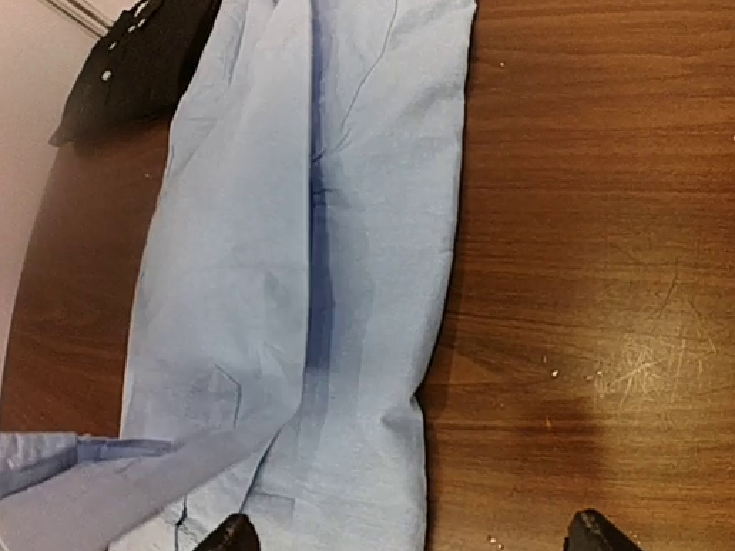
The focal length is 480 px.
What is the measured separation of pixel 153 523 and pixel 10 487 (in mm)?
177

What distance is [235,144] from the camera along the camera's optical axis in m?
0.323

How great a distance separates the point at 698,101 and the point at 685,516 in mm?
218

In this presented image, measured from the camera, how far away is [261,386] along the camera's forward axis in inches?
10.56

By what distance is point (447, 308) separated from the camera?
0.253 m

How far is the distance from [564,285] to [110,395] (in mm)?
371

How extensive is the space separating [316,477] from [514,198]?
7.47 inches

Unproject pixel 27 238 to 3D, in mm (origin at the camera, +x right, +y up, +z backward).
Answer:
(-487, 54, -573)

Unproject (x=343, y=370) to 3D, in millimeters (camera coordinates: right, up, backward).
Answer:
(-13, -52, -263)

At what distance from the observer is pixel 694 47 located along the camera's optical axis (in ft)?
0.719

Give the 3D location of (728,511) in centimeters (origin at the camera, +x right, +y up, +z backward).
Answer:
(16.4, -10.9, -15.9)

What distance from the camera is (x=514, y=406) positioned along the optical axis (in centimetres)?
22.3

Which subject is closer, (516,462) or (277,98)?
(516,462)

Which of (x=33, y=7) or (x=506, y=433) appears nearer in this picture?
(x=506, y=433)

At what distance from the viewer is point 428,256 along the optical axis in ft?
0.842

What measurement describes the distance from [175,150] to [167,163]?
0.015m

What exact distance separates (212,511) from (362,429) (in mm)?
127

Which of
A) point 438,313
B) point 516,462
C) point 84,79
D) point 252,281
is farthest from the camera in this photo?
point 84,79

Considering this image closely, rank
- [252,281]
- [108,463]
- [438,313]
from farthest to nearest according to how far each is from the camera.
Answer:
[252,281] → [438,313] → [108,463]

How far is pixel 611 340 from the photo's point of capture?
8.23 inches

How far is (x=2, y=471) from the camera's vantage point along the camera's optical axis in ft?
0.486

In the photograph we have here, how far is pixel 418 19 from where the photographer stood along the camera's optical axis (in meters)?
0.302
